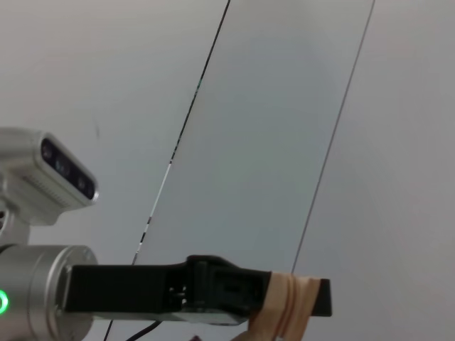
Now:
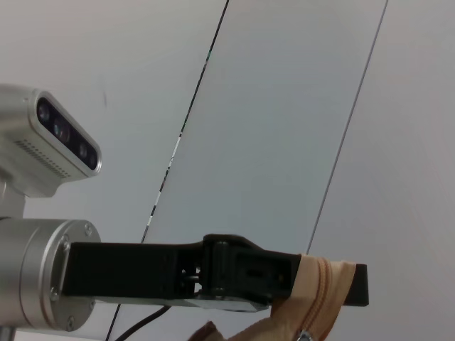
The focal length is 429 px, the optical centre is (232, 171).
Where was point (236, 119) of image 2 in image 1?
[224, 147]
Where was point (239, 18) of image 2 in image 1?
[227, 51]
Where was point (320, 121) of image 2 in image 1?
[301, 150]
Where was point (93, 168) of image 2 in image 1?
[90, 198]
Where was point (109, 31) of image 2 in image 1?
[103, 64]
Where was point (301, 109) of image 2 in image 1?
[283, 138]
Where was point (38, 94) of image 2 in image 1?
[42, 135]
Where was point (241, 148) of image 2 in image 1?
[228, 174]
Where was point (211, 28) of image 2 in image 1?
[200, 60]
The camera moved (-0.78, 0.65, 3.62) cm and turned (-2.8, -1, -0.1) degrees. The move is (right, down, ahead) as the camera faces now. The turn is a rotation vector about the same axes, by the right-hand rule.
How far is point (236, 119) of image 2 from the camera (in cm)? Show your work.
Match in image 1: (224, 147)
Lens distortion: small
With the camera's turn undone = (224, 147) rotated by (2.8, 1, 0.1) degrees = (232, 126)
Parallax in y = 126 − 119 = 7 px, too small to triangulate
Depth ≈ 74.7 cm
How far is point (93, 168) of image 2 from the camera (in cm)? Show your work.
Match in image 1: (90, 198)
Lens distortion: small
With the camera's turn undone = (90, 198) rotated by (2.8, 1, 0.1) degrees = (98, 177)
Parallax in y = 177 − 168 = 9 px, too small to triangulate
Depth ≈ 28.8 cm
